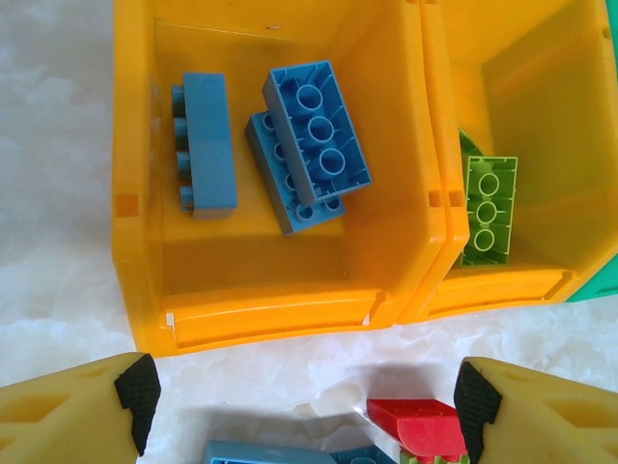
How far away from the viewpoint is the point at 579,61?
207 millimetres

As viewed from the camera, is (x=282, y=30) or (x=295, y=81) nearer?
(x=295, y=81)

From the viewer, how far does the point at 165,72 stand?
0.20m

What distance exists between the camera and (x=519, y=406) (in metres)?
0.07

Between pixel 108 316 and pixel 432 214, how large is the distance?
155 mm

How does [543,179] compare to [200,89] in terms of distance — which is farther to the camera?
[543,179]

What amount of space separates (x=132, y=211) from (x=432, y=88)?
12.7 centimetres

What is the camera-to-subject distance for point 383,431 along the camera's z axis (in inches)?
8.56

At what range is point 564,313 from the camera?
0.27 meters

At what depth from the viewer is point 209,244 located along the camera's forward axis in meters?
0.20

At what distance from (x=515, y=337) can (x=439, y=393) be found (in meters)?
0.07

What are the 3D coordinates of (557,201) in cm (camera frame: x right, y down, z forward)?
(15.1, -2.0, 22.3)

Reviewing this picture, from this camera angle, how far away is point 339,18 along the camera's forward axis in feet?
0.67

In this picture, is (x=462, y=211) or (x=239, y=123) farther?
(x=239, y=123)

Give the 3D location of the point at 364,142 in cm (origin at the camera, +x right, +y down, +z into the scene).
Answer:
(3.1, -4.6, 18.9)

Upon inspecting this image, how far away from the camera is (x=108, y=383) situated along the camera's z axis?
74 mm

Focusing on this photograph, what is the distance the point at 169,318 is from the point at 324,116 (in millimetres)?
117

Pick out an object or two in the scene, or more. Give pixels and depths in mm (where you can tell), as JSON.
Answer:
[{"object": "blue brick", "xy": [262, 452]}, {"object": "red brick", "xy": [420, 425], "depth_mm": 190}]
